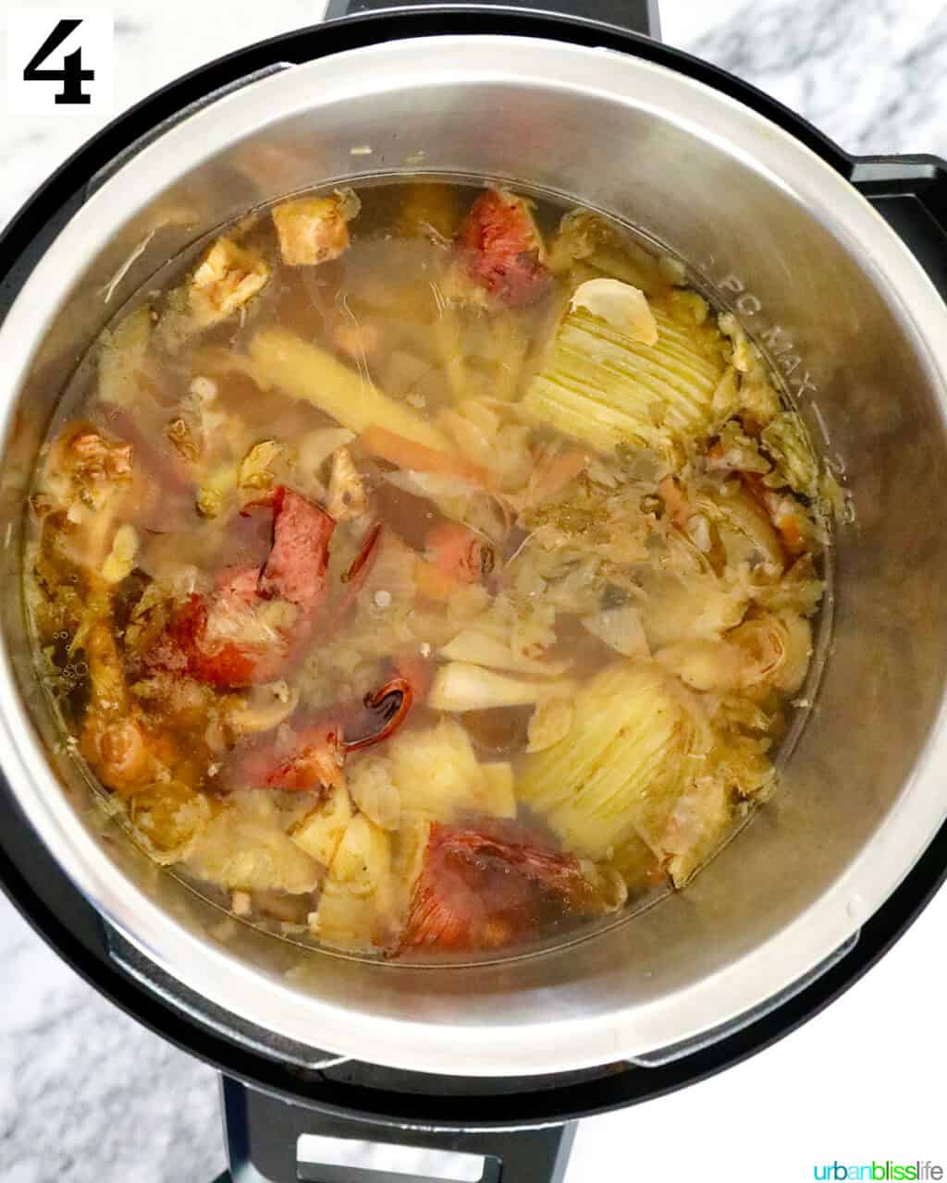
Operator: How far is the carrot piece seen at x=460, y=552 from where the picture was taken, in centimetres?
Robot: I'd say 45.3 cm.
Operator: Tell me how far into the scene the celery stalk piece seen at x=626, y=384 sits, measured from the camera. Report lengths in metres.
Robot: Somewhere near 0.446 m.
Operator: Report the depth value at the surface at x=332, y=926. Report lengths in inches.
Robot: Somewhere near 17.6 in.
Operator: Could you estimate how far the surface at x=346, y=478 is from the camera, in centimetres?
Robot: Its depth is about 44.6 cm.
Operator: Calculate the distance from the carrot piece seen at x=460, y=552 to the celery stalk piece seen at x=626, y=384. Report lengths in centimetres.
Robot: 6.7 cm or so.
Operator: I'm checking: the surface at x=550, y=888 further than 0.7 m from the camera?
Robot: no
